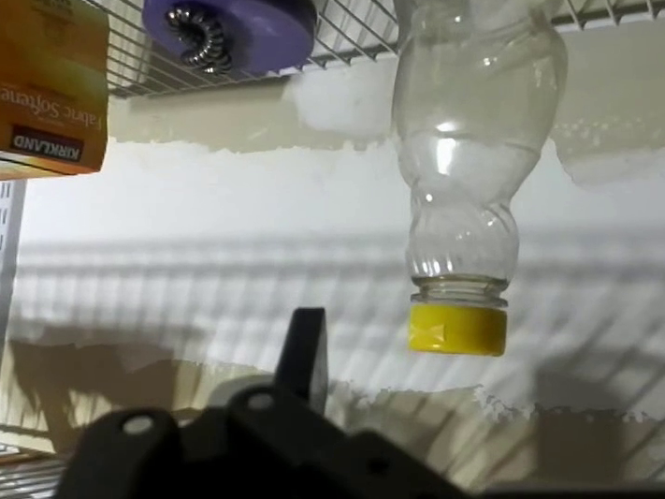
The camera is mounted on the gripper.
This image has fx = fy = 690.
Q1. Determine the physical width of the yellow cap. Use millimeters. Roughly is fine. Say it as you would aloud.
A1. Sixteen millimetres.

